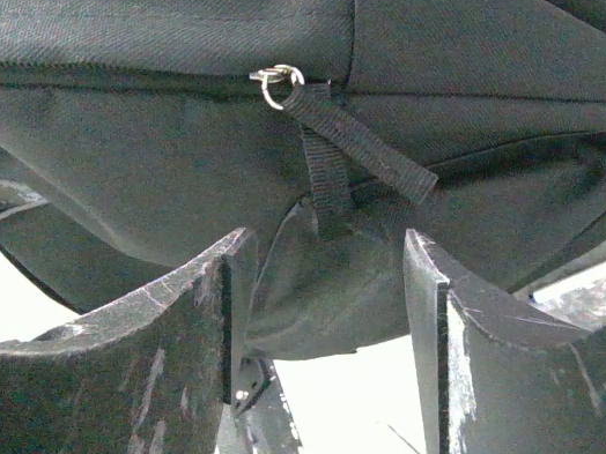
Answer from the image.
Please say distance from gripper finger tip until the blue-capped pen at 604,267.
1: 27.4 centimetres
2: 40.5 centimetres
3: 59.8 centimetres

1

